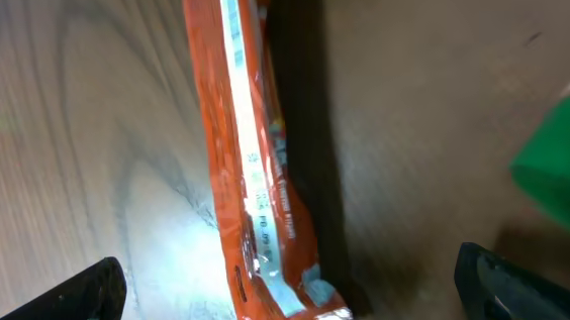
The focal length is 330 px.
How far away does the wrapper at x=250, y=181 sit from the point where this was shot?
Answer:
about 11.9 centimetres
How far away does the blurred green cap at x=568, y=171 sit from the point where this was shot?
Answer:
about 11.3 centimetres
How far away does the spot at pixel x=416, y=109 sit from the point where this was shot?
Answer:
about 13.3 centimetres
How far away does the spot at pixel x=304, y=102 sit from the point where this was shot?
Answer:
about 15.0 centimetres
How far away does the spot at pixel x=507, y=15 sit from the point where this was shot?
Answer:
about 12.5 centimetres
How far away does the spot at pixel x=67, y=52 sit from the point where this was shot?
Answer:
about 20.4 centimetres
